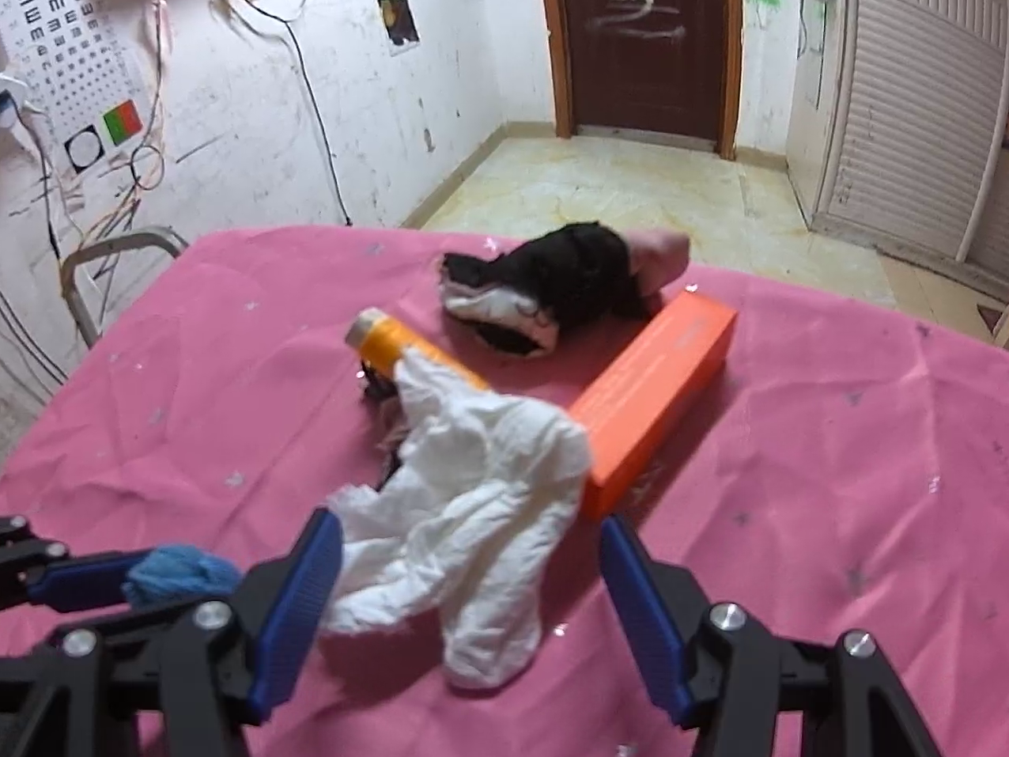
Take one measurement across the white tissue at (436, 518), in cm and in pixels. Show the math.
True size ~ 5.3 cm
Endpoints: (353, 486), (546, 561)
Apparent size = sqrt((546 - 353)**2 + (561 - 486)**2) = 207 px
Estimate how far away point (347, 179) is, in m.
1.307
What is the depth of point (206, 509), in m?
0.160
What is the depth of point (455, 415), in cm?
12.7
